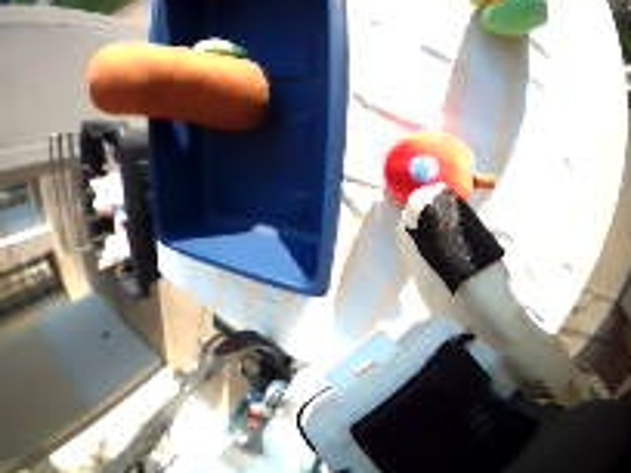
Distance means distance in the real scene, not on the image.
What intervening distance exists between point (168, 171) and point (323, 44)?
0.842 ft

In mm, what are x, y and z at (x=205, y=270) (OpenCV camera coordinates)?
(-204, 69, 414)

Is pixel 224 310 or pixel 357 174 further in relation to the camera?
pixel 224 310

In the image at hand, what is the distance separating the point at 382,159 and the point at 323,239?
12.3cm

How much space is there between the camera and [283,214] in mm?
314

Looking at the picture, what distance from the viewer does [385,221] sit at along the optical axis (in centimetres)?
28.0

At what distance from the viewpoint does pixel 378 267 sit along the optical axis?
30.3 cm

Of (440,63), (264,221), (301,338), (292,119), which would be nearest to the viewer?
(440,63)

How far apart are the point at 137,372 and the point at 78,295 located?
6.444ft

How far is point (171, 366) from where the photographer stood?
262.5cm

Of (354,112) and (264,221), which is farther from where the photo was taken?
(264,221)

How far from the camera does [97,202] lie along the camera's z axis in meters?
0.57

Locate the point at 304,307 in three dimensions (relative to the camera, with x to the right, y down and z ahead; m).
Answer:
(-0.015, 0.111, 0.365)

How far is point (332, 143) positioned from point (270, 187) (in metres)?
0.15

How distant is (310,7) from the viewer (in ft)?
0.66

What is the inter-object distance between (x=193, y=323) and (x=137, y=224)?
182.5cm

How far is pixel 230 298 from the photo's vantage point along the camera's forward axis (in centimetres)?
41.7

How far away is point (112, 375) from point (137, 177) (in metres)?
3.43

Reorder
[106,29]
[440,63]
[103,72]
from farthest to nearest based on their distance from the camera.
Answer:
[106,29] → [440,63] → [103,72]

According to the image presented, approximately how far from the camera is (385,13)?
0.617ft

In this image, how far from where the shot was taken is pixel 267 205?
1.038ft

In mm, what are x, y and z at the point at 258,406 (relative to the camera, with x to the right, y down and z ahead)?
(-160, 565, 671)

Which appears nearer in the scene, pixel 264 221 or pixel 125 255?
pixel 264 221
